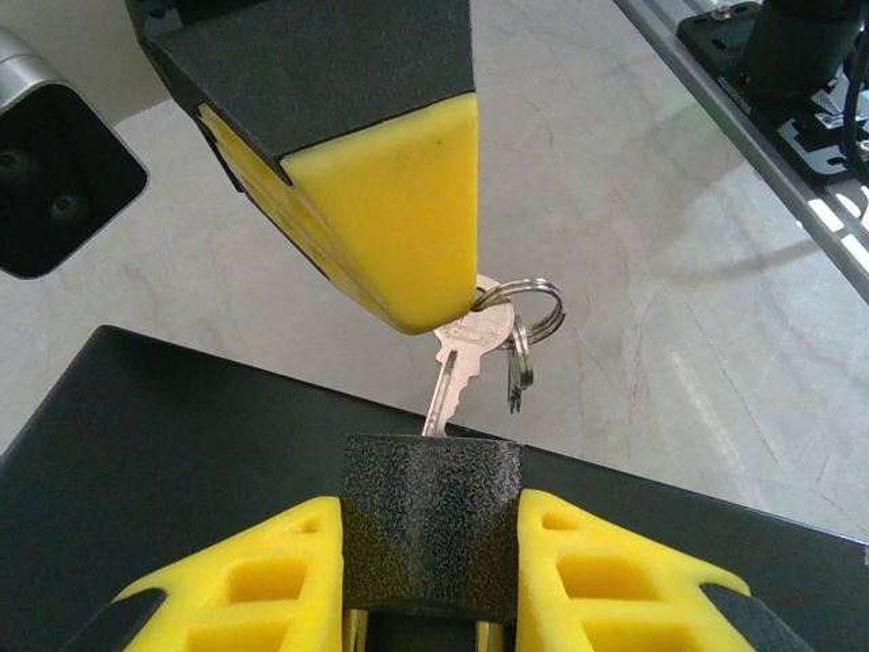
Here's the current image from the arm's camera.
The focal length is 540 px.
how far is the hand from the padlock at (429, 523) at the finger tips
0.008 metres away.

